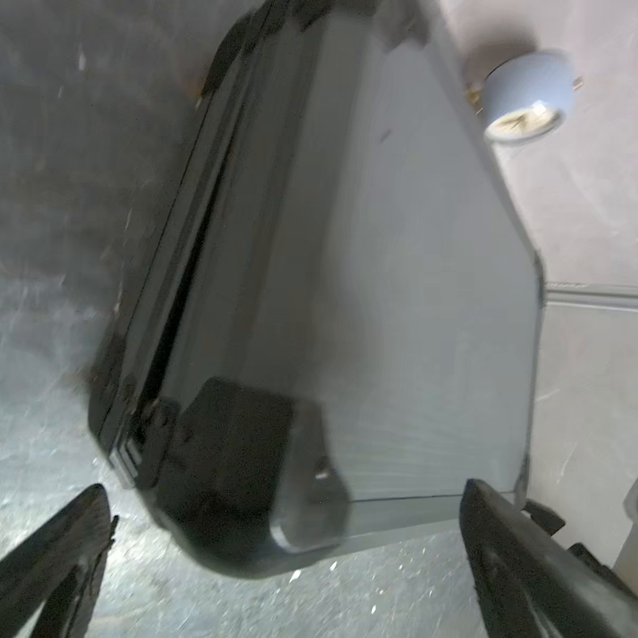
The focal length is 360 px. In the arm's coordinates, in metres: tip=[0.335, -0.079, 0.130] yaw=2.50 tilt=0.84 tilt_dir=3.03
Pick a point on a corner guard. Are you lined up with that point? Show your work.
Corner guard: at (236, 469)
Going straight down, the gripper lands at: (276, 504)
Offset right in the image ≈ -0.008 m
Offset up in the image ≈ 0.009 m
Image right, in the arm's axes = (cos(yaw), sin(yaw)) = (cos(2.50), sin(2.50)) = (-0.801, 0.598)
Image up, in the arm's axes = (-sin(yaw), cos(yaw)) = (-0.598, -0.801)
Move = offset right × image right + offset up × image up = -0.008 × (-0.801, 0.598) + 0.009 × (-0.598, -0.801) = (0.001, -0.012) m
New position = tip + move = (0.335, -0.079) + (0.001, -0.012) = (0.336, -0.091) m
Length of the move = √(0.001² + (-0.012)²) = 0.012 m
Lined up (within 0.02 m)? 0.012 < 0.02, so yes
